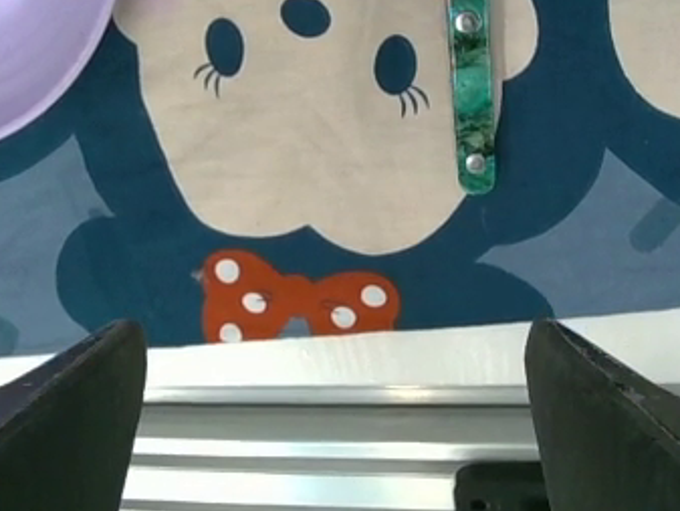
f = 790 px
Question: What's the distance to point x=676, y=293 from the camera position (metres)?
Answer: around 0.266 m

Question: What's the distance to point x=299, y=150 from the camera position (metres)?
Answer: around 0.264 m

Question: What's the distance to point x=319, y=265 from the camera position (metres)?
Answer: around 0.288 m

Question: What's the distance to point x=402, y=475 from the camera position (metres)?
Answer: around 0.341 m

